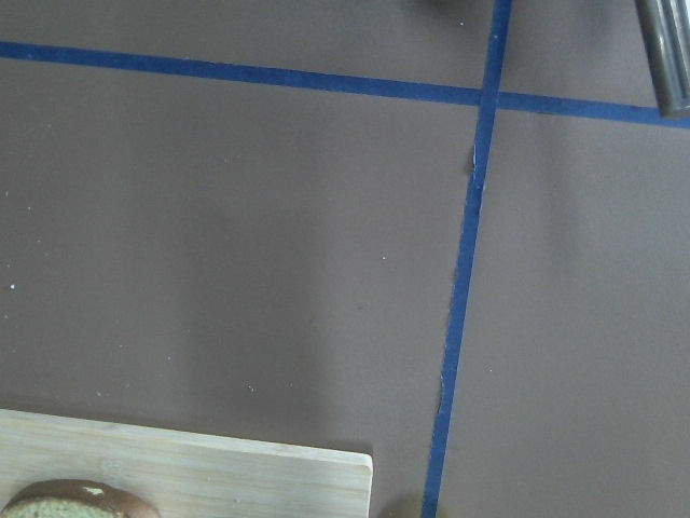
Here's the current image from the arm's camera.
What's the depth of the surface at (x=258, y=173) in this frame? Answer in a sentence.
The surface at (x=258, y=173) sits about 12.4 inches away.
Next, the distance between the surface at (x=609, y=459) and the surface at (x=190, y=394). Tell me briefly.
approx 11.0 inches
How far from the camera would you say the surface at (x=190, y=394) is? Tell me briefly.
Looks like 13.2 inches.
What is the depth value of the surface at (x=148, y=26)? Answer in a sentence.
The depth is 12.1 inches.
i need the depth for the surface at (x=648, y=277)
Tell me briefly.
12.2 inches.
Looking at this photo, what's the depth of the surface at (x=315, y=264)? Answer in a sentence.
The depth is 12.6 inches.
